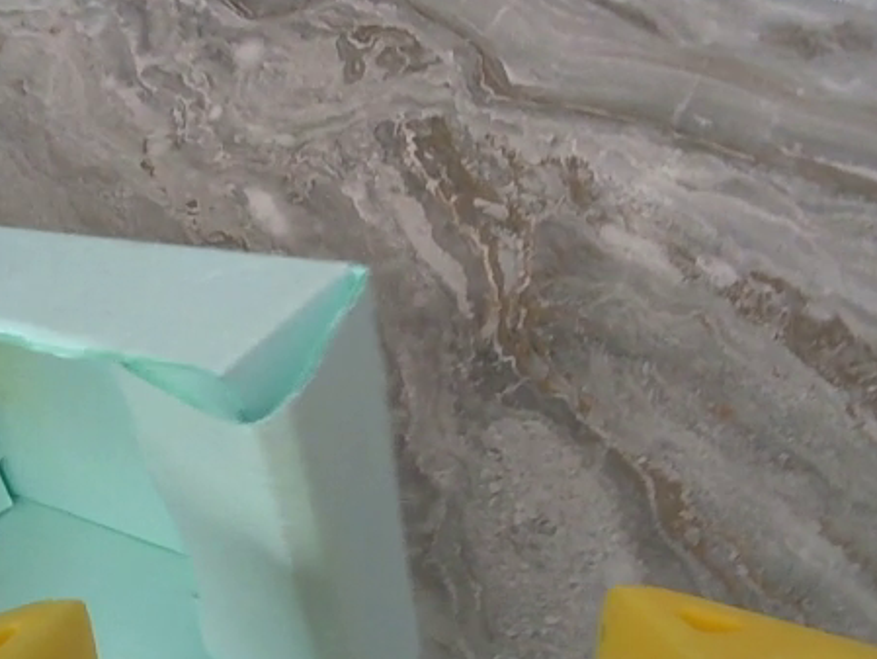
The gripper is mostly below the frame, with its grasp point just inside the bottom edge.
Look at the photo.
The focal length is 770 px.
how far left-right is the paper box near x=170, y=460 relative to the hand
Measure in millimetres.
left 29
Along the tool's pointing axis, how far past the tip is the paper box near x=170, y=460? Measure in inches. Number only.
1.5
